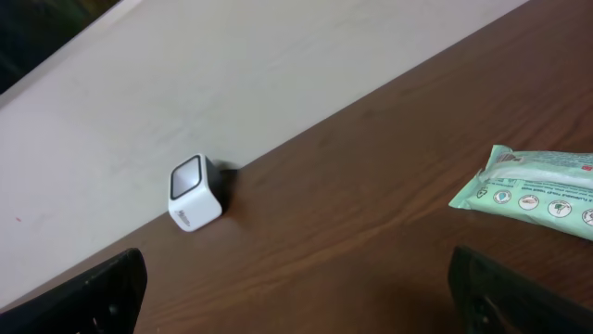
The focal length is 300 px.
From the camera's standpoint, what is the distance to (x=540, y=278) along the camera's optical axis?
0.671ft

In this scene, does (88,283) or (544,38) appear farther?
(544,38)

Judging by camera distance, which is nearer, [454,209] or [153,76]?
[454,209]

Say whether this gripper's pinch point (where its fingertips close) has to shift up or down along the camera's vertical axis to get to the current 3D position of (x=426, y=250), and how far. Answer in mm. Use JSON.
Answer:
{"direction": "down", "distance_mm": 41}

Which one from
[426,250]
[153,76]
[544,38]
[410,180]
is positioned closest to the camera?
[426,250]

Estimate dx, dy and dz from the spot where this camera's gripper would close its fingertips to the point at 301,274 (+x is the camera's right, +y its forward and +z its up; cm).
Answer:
(0.9, 23.2, -8.3)

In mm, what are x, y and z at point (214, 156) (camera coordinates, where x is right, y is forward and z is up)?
(-165, 626, 20)

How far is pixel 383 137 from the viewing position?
439mm

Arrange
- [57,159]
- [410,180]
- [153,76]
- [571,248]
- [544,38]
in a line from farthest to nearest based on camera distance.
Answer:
[57,159]
[153,76]
[544,38]
[410,180]
[571,248]

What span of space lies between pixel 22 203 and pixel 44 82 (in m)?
0.30

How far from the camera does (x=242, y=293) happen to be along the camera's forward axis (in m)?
0.35

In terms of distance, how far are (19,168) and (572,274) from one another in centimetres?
84.9

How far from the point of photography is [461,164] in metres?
0.32

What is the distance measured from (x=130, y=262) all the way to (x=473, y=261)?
0.321 ft

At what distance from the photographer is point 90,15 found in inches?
20.51

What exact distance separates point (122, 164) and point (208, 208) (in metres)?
0.25

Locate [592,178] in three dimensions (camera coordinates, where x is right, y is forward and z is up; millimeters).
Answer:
(203, 203, -9)

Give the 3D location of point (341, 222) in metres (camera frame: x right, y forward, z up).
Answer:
(0.056, 0.354, -0.066)

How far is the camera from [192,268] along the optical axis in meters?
0.45

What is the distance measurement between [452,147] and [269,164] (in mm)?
332

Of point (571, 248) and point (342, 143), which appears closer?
point (571, 248)

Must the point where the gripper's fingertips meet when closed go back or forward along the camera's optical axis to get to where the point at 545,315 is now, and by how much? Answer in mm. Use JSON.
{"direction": "back", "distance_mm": 33}

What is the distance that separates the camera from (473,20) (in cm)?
53.5

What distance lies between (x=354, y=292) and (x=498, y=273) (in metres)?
0.22

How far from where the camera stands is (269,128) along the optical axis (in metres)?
0.61

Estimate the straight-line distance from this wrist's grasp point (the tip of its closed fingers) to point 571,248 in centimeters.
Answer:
22.6

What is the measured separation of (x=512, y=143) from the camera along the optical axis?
303 mm
